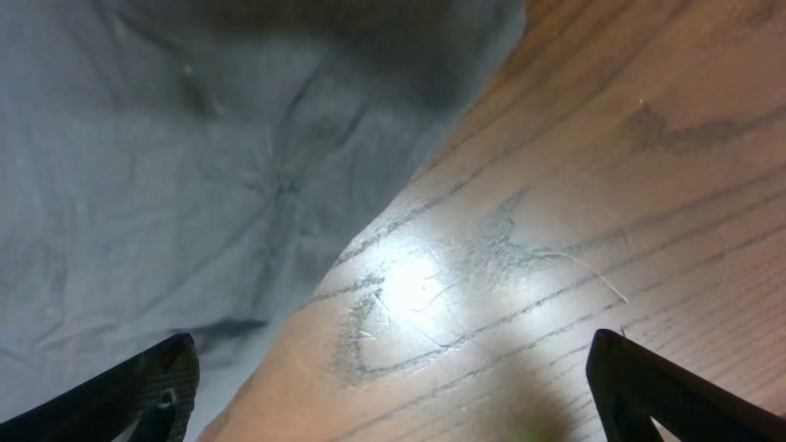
how far is the hand from the fabric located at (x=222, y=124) at the finger tips
Answer in millimeters. Reply in plain English. Answer: Distance from the claw tips to the fabric is estimated at 116 mm.
